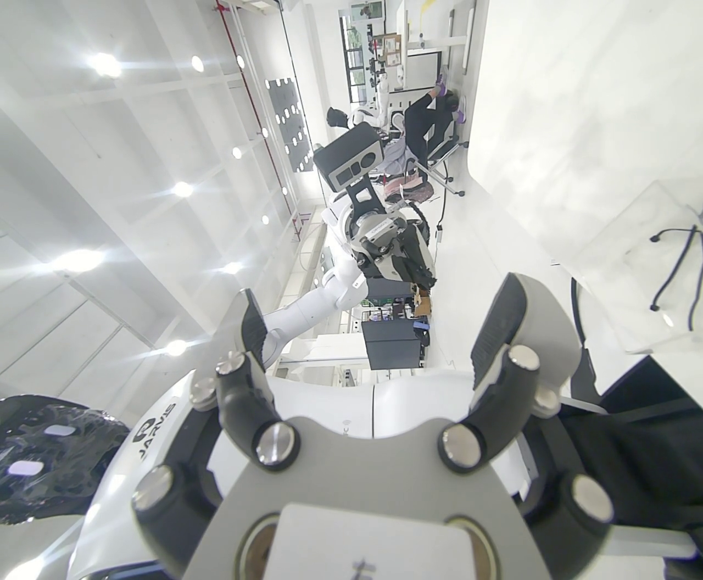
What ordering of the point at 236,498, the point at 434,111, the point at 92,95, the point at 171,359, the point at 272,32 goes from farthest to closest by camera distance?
1. the point at 272,32
2. the point at 171,359
3. the point at 92,95
4. the point at 434,111
5. the point at 236,498

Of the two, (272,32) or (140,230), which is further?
(272,32)

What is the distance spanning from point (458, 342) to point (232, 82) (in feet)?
23.672

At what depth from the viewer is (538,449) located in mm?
63

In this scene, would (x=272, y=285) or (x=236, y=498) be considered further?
(x=272, y=285)

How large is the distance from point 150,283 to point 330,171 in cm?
542.4

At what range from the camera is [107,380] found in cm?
369.8

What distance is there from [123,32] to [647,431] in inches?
268.99

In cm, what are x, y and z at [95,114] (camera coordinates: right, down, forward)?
(-400.1, -226.3, 352.0)

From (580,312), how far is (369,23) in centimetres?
632.5

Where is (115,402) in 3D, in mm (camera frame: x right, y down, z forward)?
(-3931, 2013, 3740)

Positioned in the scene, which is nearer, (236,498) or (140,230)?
(236,498)

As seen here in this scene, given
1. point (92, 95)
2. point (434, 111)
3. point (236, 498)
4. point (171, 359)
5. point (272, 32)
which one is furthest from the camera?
point (272, 32)

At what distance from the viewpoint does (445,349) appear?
12.423ft

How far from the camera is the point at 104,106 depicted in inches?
142.32

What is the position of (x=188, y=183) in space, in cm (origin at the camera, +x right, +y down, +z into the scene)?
(-346.3, -163.9, 458.4)

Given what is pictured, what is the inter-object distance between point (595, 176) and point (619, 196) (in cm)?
3.7

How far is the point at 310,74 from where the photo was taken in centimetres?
551.5

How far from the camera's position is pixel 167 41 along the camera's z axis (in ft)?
14.176

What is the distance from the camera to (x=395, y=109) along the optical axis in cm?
279.4

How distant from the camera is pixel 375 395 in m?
0.412

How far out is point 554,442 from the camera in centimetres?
6.3

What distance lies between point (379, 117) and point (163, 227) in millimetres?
4146
